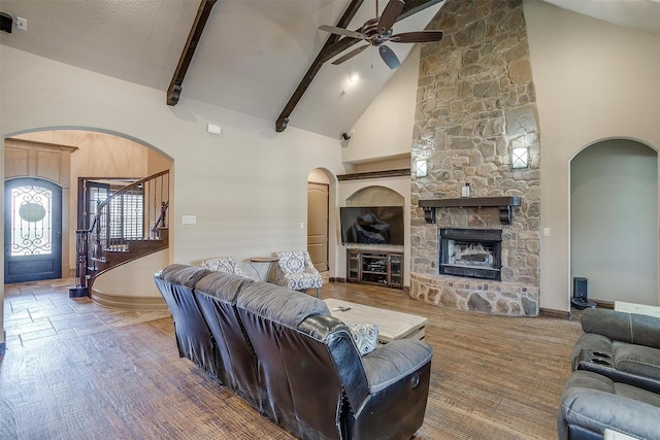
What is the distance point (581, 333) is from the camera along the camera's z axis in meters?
4.16

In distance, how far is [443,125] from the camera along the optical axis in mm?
5770

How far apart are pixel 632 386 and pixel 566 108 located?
4228 millimetres

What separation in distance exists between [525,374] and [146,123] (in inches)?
215

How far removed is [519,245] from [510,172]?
1.15 m

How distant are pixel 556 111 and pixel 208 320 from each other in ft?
17.8

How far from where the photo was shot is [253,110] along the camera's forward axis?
5797mm

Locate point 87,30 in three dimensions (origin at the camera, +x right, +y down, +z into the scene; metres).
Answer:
(-2.77, -2.16, 3.70)

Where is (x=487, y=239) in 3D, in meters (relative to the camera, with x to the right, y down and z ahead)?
(2.56, 0.32, 5.27)

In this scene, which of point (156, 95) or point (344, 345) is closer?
point (344, 345)

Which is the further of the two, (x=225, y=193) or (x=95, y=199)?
(x=95, y=199)

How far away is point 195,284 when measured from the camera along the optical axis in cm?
249

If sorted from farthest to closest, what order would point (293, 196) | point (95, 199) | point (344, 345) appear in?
point (95, 199) > point (293, 196) > point (344, 345)

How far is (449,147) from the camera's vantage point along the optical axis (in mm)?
5691

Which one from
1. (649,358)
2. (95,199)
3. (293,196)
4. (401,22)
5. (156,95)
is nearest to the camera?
(649,358)

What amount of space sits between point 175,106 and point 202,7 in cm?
152

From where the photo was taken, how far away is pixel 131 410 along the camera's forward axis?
2455 mm

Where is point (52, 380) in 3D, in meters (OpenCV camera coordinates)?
(-2.48, 1.44, 2.89)

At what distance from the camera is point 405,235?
649 cm

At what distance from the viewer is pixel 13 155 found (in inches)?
264

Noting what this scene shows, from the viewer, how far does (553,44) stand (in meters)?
4.85

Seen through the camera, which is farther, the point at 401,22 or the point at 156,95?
the point at 401,22

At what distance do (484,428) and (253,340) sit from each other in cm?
171
